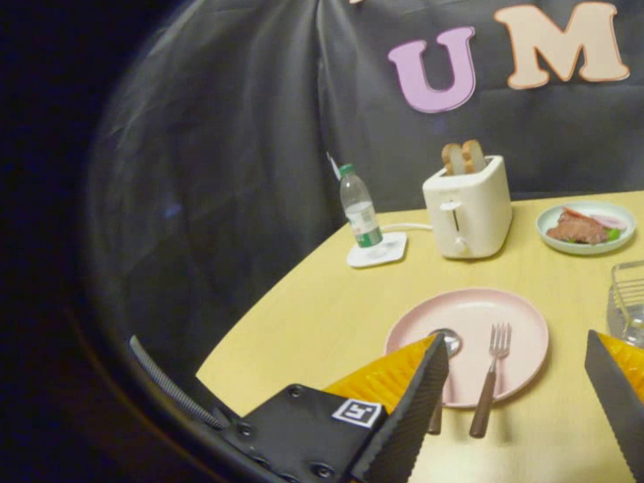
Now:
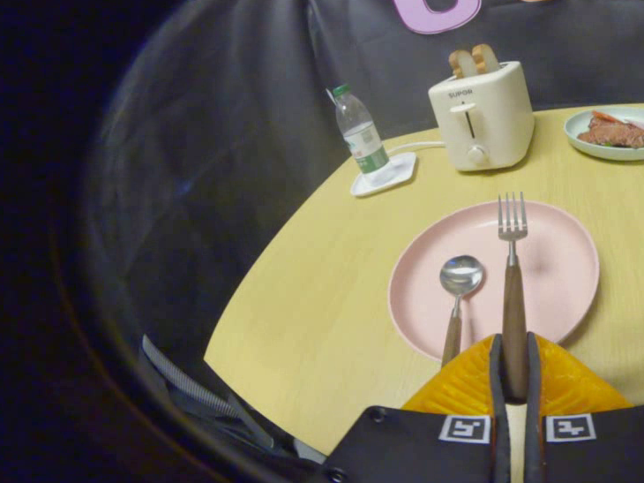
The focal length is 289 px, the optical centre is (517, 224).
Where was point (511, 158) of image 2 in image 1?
[489, 250]
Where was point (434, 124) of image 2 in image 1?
[424, 208]
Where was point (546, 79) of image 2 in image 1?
[528, 165]
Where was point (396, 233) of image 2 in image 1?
[388, 305]
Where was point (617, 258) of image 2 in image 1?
[566, 336]
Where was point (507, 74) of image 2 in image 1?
[491, 174]
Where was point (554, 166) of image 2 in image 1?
[525, 257]
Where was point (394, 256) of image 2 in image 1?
[386, 324]
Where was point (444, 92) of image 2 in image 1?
[435, 189]
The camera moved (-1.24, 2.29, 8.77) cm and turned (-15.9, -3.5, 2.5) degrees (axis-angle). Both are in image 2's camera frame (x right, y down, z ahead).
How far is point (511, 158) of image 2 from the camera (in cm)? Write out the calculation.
Match in image 1: (489, 250)
Lens distortion: too large to triangulate
Depth ≈ 45.4 cm
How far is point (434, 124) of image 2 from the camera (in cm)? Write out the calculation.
Match in image 1: (424, 208)
Lens distortion: too large to triangulate
Depth ≈ 82.5 cm
